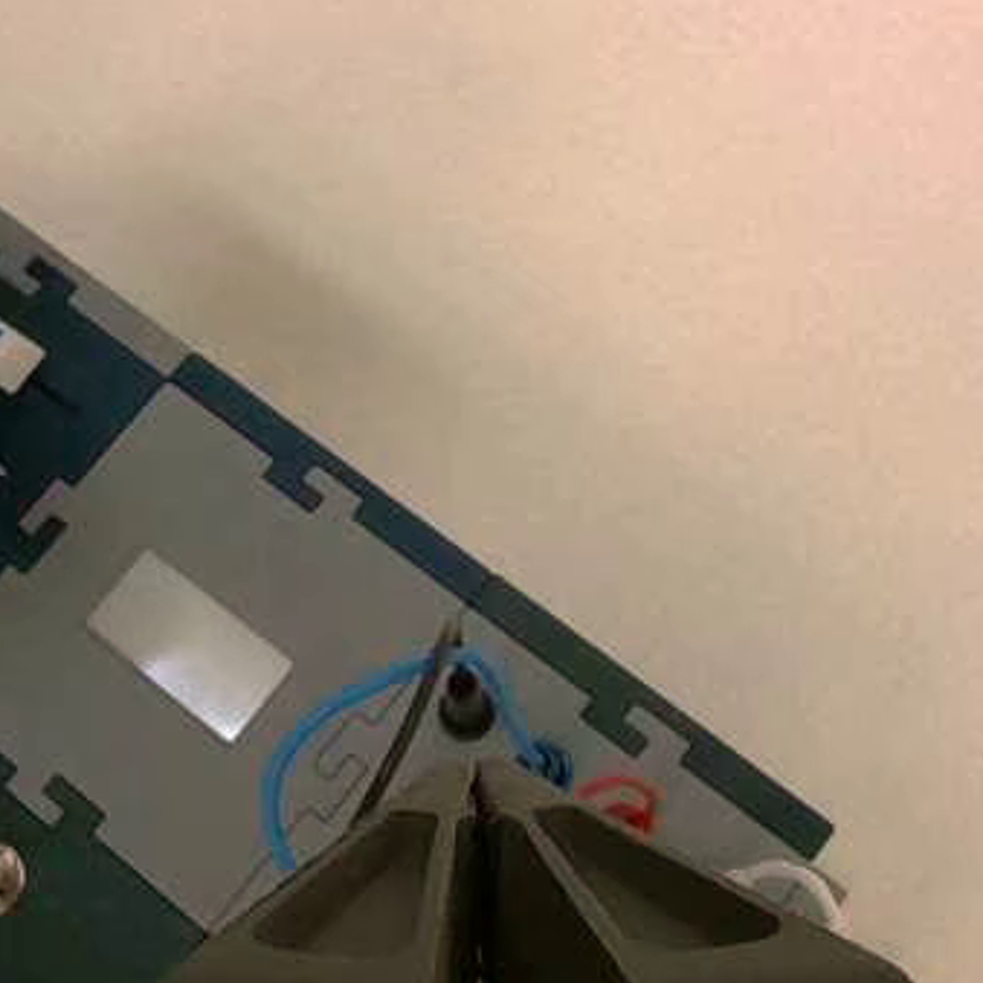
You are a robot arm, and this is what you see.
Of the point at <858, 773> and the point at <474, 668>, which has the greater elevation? point at <474, 668>
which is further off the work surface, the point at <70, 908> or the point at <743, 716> point at <70, 908>
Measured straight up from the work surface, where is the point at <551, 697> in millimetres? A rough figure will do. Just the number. 86
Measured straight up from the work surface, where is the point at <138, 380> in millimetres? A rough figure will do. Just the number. 86
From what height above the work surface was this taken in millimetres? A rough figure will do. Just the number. 377
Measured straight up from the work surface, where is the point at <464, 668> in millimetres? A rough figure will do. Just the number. 98
